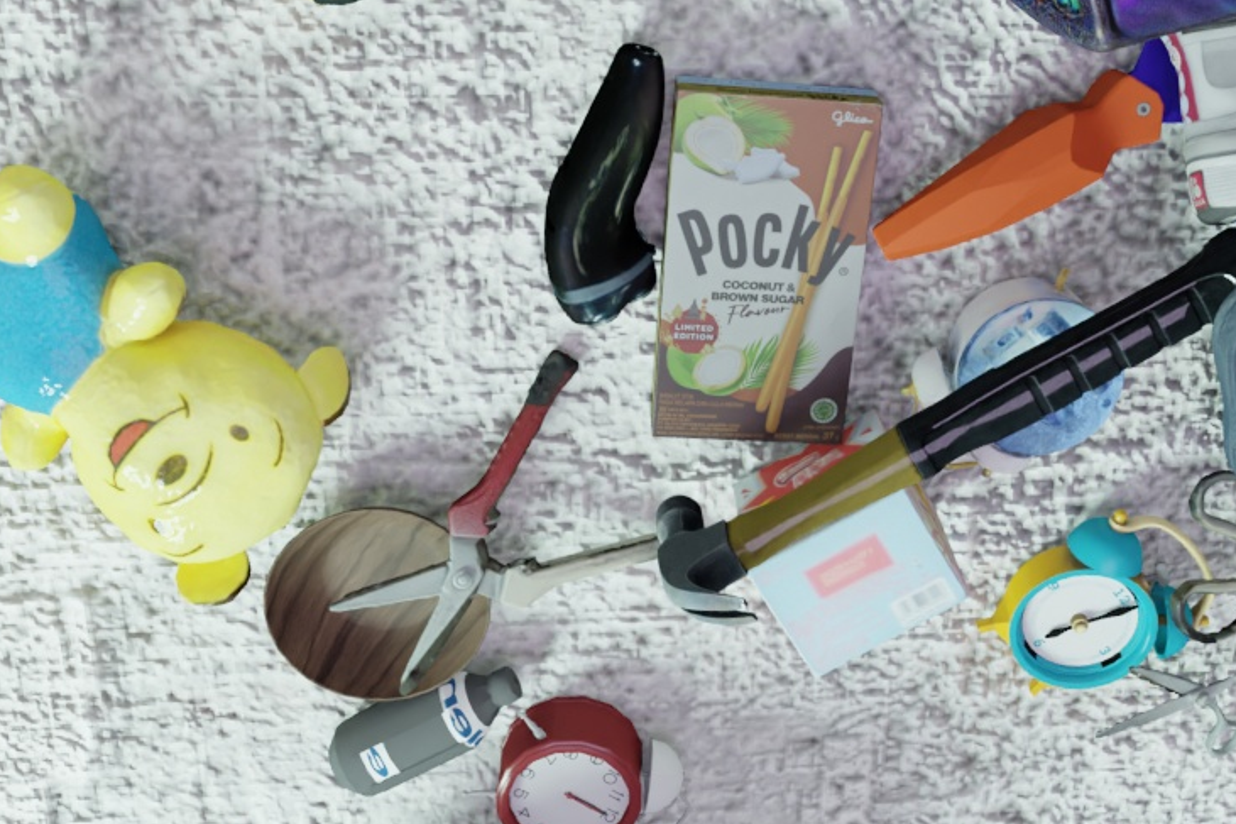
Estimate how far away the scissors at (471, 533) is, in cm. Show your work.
Edges: (576, 343), (338, 612)
True size across the line of sight ≈ 19.1 cm
Size in pixels = √((576 - 338)² + (612 - 343)²) = 359 px
Focal length ≈ 1550 px
Distance from the camera = focal length × true size / size in pixels = 1550 × 19.1 / 359 = 82.5 cm
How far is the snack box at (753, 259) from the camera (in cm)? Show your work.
Edges: (779, 85), (751, 440)
True size across the line of sight ≈ 18.3 cm
Size in pixels = √((779 - 751)² + (440 - 85)²) = 356 px
Distance from the camera = focal length × true size / size in pixels = 1550 × 18.3 / 356 = 79.7 cm
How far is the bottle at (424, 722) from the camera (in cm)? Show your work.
Edges: (331, 768), (520, 683)
True size across the line of sight ≈ 11.6 cm
Size in pixels = √((520 - 331)² + (768 - 683)²) = 207 px
Distance from the camera = focal length × true size / size in pixels = 1550 × 11.6 / 207 = 86.9 cm
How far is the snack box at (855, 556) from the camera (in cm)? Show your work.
Edges: (796, 454), (890, 641)
True size across the line of sight ≈ 11.1 cm
Size in pixels = √((890 - 796)² + (641 - 454)²) = 209 px
Distance from the camera = focal length × true size / size in pixels = 1550 × 11.1 / 209 = 82.3 cm
